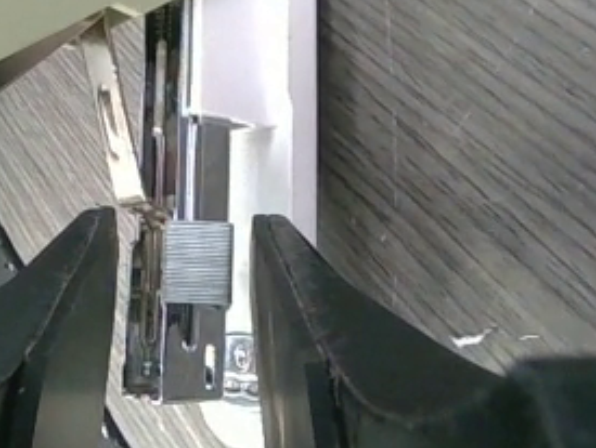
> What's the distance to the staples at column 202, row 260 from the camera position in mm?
About 151 mm
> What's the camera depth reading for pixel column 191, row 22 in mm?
About 155 mm
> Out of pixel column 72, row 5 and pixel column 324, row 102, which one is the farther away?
Pixel column 324, row 102
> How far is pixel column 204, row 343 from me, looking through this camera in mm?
About 154 mm
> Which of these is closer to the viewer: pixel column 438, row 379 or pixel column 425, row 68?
Pixel column 438, row 379
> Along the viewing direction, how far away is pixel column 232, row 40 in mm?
About 159 mm
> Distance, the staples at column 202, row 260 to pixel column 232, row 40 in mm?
About 42 mm
